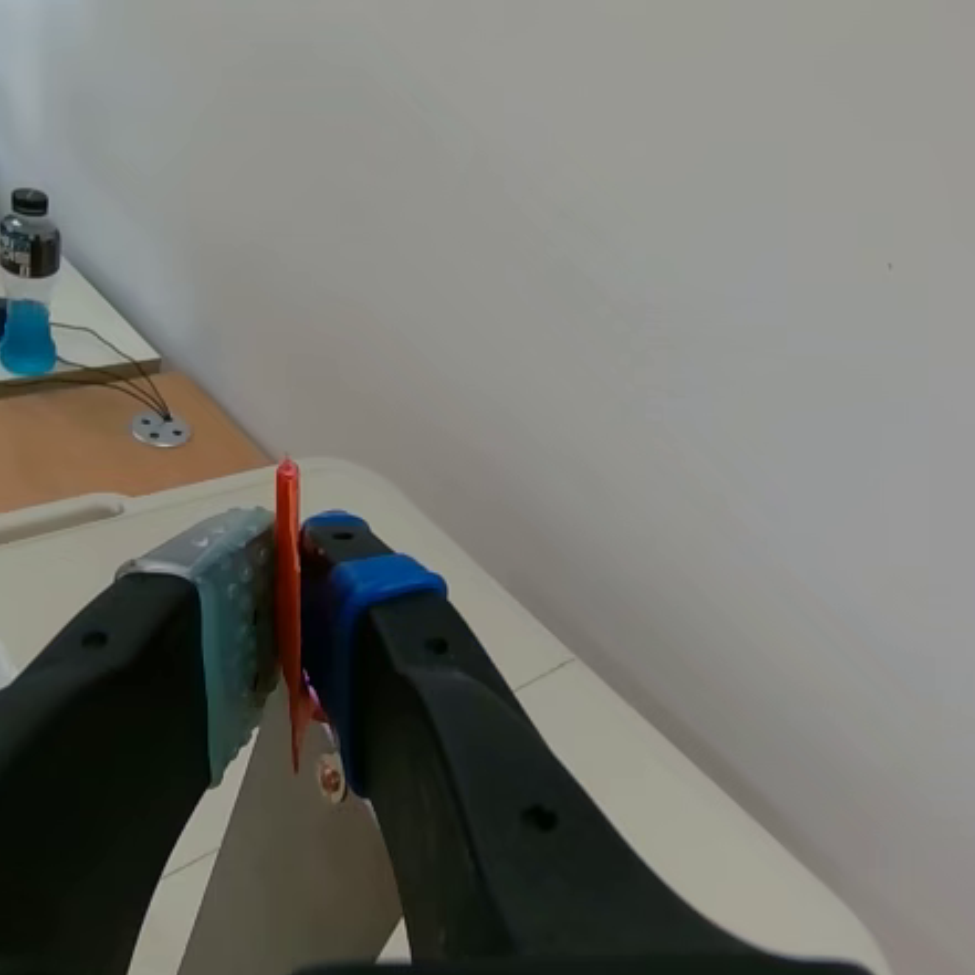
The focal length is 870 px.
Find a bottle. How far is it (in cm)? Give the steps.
Position in the image: (32, 244)
Endpoints: (29, 189), (29, 374)
Apparent span = 374 - 189 = 185 px
Actual span ≈ 22.8 cm
Depth = focal length * actual span / apparent span = 870 * 22.8 / 185 = 107.2 cm
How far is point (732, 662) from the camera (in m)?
0.682
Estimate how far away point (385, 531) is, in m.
0.681
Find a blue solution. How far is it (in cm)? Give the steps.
Position in the image: (25, 343)
Endpoints: (27, 301), (27, 374)
Apparent span = 374 - 301 = 73 px
Actual span ≈ 9.0 cm
Depth = focal length * actual span / apparent span = 870 * 9.0 / 73 = 107.3 cm
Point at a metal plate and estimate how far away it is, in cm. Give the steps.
Position in the image: (158, 432)
Endpoints: (131, 426), (192, 436)
Apparent span = sqrt((192 - 131)^2 + (436 - 426)^2) = 62 px
Actual span ≈ 7.6 cm
Depth = focal length * actual span / apparent span = 870 * 7.6 / 62 = 106.6 cm
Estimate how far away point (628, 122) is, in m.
0.631
